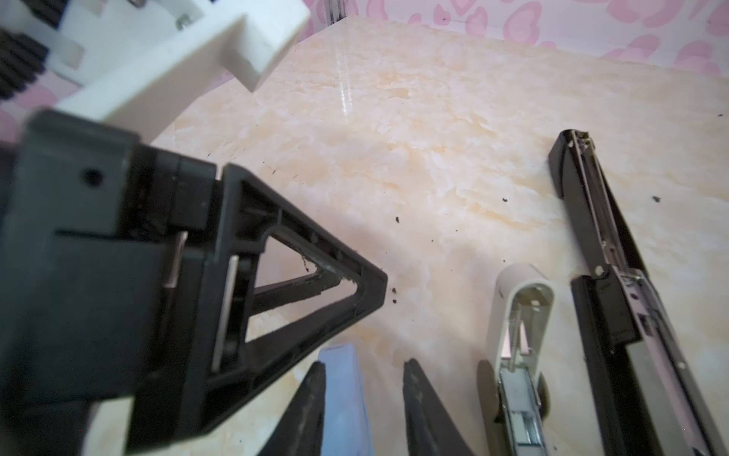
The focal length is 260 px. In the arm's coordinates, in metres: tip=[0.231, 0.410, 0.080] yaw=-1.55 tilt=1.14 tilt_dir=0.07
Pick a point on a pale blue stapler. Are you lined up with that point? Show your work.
Pale blue stapler: at (343, 387)
Going straight down, the gripper lands at: (372, 400)
Error right in the picture ~ -0.013 m
Error up in the picture ~ 0.001 m
Picture right, in the arm's axes = (cos(yaw), sin(yaw)) = (cos(-1.55), sin(-1.55)) = (0.021, -1.000)
Picture up, in the arm's axes = (-sin(yaw), cos(yaw)) = (1.000, 0.021)
Move = error right * picture right + error up * picture up = -0.013 * (0.021, -1.000) + 0.001 * (1.000, 0.021) = (0.001, 0.013) m
Target = tip + move = (0.231, 0.410) + (0.001, 0.013) = (0.232, 0.423) m
Distance to move = sqrt(0.001**2 + 0.013**2) = 0.013 m
Lined up (within 0.02 m)? 0.013 < 0.02, so yes
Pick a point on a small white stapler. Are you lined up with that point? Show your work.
Small white stapler: at (520, 300)
Going straight down, the gripper lands at: (372, 400)
Error right in the picture ~ 0.077 m
Error up in the picture ~ 0.031 m
Picture right, in the arm's axes = (cos(yaw), sin(yaw)) = (cos(-1.55), sin(-1.55)) = (0.021, -1.000)
Picture up, in the arm's axes = (-sin(yaw), cos(yaw)) = (1.000, 0.021)
Move = error right * picture right + error up * picture up = 0.077 * (0.021, -1.000) + 0.031 * (1.000, 0.021) = (0.033, -0.076) m
Target = tip + move = (0.231, 0.410) + (0.033, -0.076) = (0.264, 0.334) m
Distance to move = sqrt(0.033**2 + (-0.076)**2) = 0.083 m
Lined up (within 0.02 m)? 0.083 >= 0.02, so no
